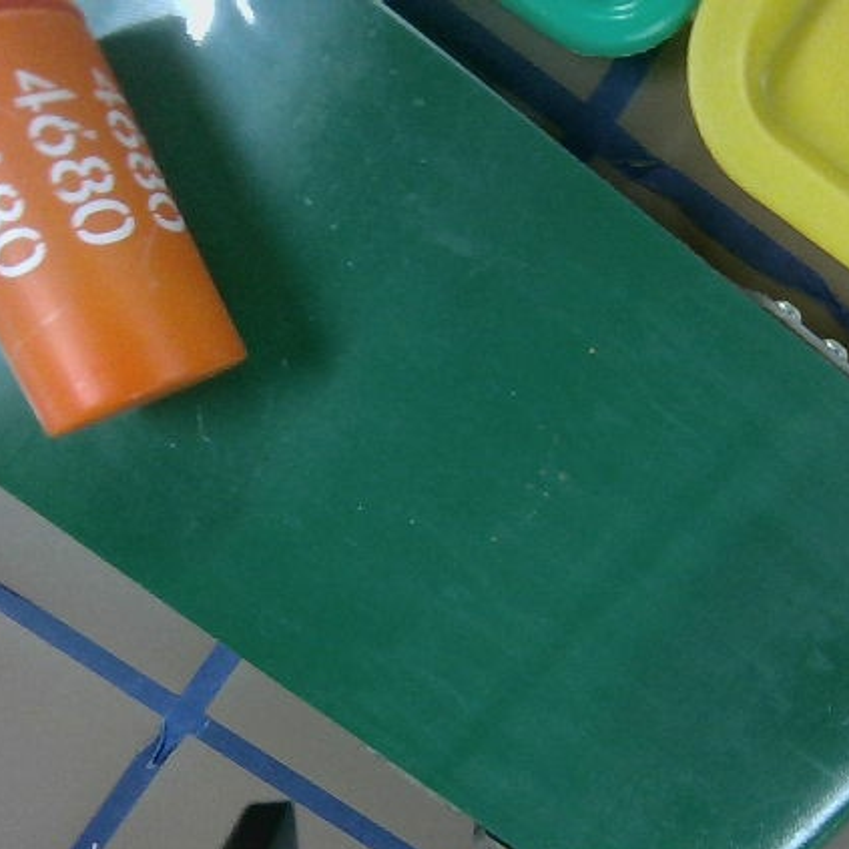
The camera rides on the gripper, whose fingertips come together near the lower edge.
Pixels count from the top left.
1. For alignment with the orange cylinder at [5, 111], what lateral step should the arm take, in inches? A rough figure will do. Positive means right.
-4
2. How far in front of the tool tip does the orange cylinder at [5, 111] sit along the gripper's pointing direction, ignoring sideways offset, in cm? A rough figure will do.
4
